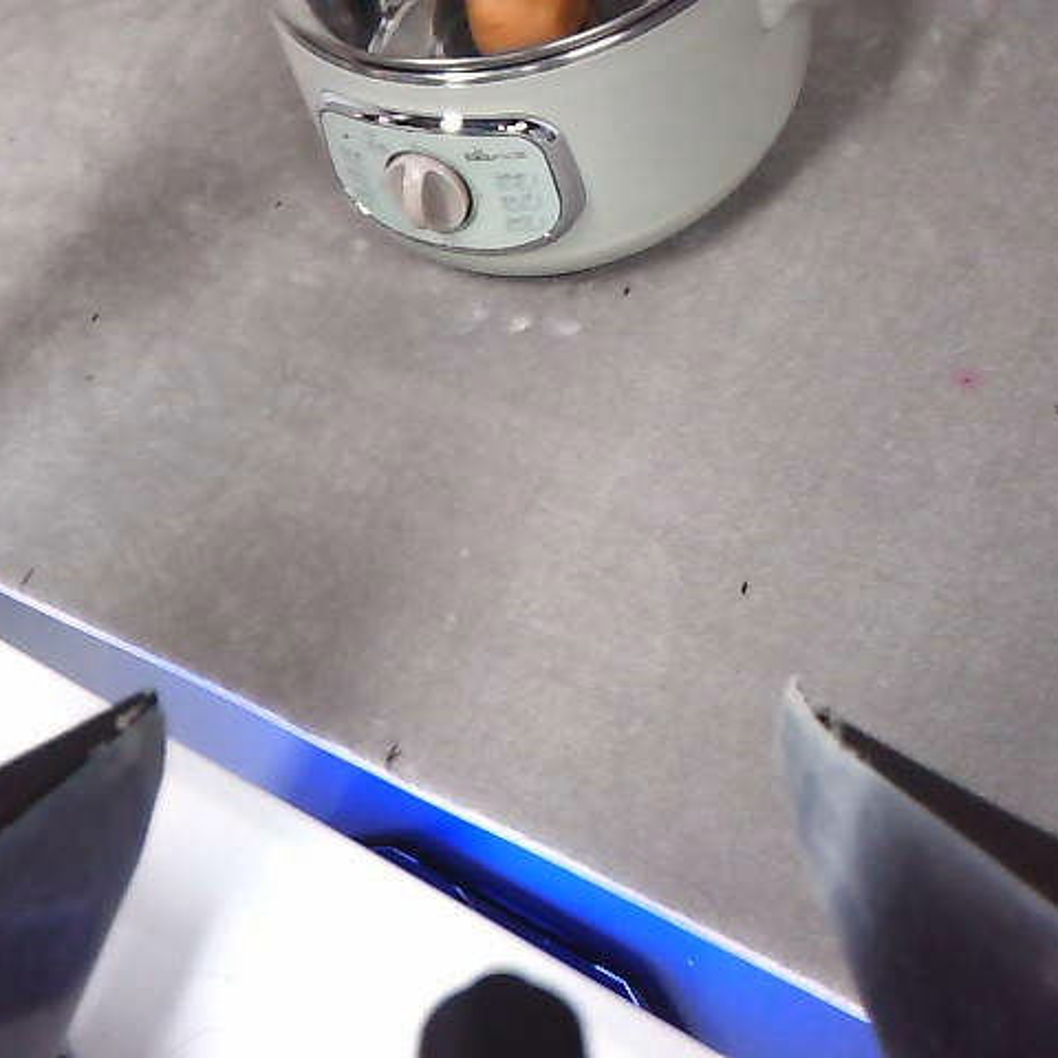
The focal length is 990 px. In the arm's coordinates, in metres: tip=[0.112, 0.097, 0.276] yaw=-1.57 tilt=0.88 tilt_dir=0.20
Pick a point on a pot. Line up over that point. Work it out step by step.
Pot: at (646, 131)
Spot straight below the gripper: (640, 930)
Offset right in the image ≈ 0.027 m
Offset up in the image ≈ 0.290 m
Image right, in the arm's axes = (cos(yaw), sin(yaw)) = (cos(-1.57), sin(-1.57)) = (0.001, -1.000)
Image up, in the arm's axes = (-sin(yaw), cos(yaw)) = (1.000, 0.001)
Move = offset right · image right + offset up · image up = 0.027 · (0.001, -1.000) + 0.290 · (1.000, 0.001) = (0.290, -0.027) m
New position = tip + move = (0.112, 0.097) + (0.290, -0.027) = (0.402, 0.070) m
Length of the move = √(0.290² + (-0.027)²) = 0.291 m
Lined up to begin with (within 0.02 m)? 0.291 ≥ 0.02, so no
